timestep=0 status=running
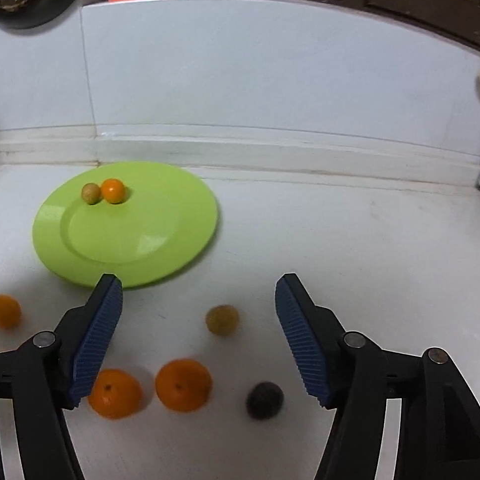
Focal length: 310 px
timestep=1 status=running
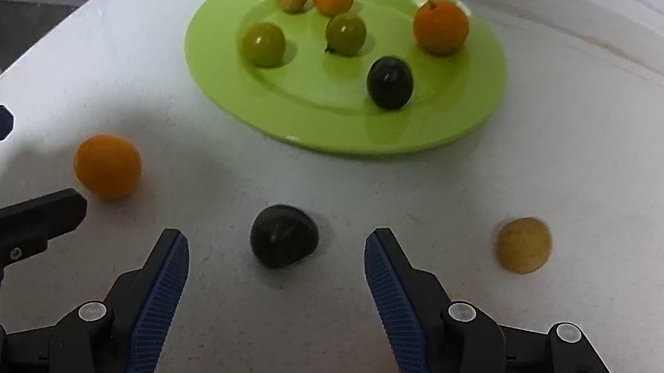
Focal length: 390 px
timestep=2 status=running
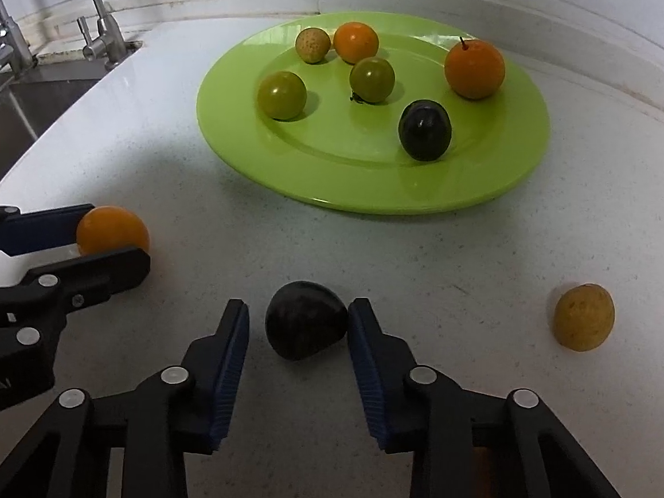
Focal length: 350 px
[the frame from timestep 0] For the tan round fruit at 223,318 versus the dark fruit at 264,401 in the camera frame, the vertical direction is up.
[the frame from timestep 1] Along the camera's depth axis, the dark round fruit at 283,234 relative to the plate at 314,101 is closer.
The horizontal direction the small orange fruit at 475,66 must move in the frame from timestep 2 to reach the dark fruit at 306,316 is left.
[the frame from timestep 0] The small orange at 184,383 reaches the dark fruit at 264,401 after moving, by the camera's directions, 5.5 centimetres to the right, 1.6 centimetres down and 0.5 centimetres back.
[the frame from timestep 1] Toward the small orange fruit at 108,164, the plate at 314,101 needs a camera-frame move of 10.1 centimetres to the left, 3.3 centimetres down and 5.4 centimetres back.
